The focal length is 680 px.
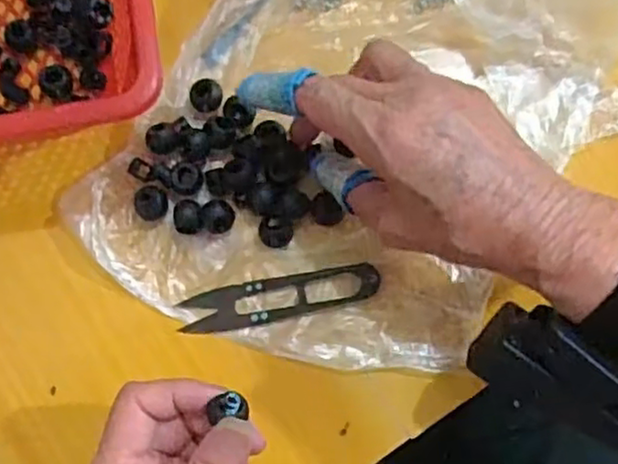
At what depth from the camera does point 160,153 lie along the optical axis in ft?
1.177

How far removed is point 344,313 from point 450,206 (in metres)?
0.096

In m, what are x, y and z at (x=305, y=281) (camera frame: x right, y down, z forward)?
(-0.002, 0.026, 0.353)

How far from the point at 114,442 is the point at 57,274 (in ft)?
0.357

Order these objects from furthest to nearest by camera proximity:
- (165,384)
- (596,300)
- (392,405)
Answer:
(392,405) → (165,384) → (596,300)

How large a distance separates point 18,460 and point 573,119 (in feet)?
1.092

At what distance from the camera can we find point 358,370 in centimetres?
34.5

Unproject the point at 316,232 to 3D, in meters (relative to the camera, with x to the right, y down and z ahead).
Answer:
(0.004, 0.000, 0.360)

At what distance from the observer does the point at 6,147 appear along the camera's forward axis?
1.192 feet

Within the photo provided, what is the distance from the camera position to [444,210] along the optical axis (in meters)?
0.279

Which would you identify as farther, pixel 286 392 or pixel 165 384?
pixel 286 392

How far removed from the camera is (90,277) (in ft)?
1.155

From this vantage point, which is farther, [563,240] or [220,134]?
[220,134]

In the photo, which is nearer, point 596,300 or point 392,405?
point 596,300

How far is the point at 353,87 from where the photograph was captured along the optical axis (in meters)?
0.298

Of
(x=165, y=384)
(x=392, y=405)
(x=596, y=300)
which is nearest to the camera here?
(x=596, y=300)

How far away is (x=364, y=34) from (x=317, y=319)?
0.159 metres

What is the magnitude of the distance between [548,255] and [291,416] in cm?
15.0

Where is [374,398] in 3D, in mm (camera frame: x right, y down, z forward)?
(33, 83, 343)

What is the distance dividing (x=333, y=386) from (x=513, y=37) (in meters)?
0.207

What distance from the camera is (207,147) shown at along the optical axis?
0.353 m

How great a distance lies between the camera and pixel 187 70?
363mm

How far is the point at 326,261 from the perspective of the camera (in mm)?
358
